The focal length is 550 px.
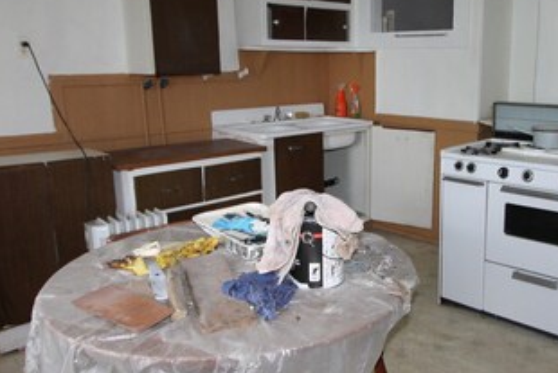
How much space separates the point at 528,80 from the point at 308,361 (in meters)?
3.07

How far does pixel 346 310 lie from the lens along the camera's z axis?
4.76 ft

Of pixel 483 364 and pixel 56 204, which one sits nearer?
pixel 483 364

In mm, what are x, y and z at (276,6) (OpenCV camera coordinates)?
(2, -1270, 3899)

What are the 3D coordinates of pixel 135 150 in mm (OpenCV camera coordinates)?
(-869, -228, 3642)

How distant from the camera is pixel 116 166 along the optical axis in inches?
125

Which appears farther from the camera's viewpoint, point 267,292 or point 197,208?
point 197,208

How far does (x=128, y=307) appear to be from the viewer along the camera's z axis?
4.98 feet

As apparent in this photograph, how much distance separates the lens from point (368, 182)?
14.5 ft

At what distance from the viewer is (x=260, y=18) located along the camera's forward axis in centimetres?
384

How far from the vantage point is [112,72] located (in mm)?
3560

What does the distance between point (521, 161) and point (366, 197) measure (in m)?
1.94

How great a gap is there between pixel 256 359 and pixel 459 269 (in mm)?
1992

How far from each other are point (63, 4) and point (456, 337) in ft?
9.42

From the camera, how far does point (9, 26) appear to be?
127 inches

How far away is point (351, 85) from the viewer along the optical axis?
4562 mm

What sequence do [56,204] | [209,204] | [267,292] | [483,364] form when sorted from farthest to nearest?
1. [209,204]
2. [56,204]
3. [483,364]
4. [267,292]

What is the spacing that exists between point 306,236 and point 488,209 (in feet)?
5.10

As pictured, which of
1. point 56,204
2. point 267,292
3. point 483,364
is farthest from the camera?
point 56,204

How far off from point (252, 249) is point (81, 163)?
5.16 feet

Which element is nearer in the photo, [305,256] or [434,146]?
[305,256]

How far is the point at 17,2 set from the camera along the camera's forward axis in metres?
3.22

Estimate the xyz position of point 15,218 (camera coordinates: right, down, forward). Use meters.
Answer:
(-1.24, 0.16, 2.89)
